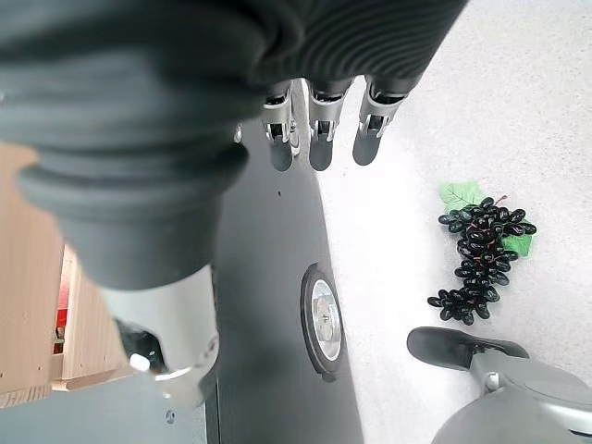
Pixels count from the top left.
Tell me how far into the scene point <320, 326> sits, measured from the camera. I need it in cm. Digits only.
51
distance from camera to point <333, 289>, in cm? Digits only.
67
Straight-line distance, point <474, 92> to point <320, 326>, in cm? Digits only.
59
